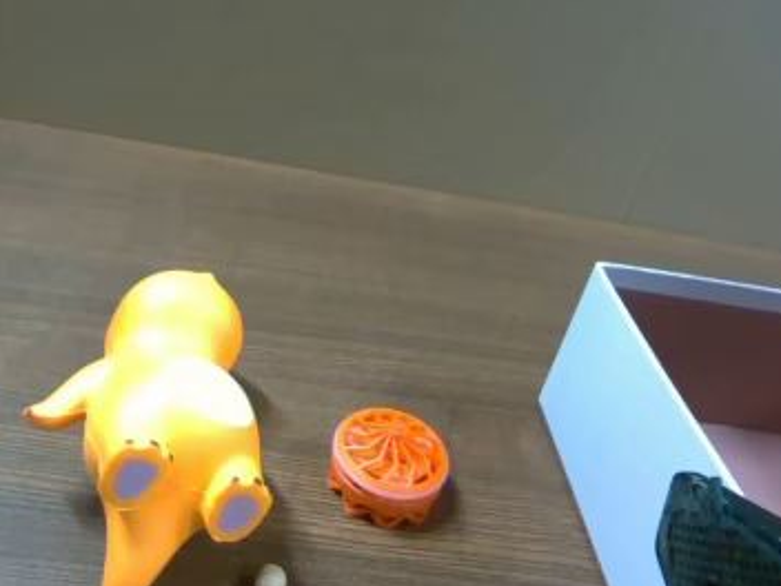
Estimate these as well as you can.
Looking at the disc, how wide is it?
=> The disc measures 5.2 cm across.
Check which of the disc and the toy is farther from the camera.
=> In terms of distance to the camera, between the disc and the toy the larger belongs to the disc.
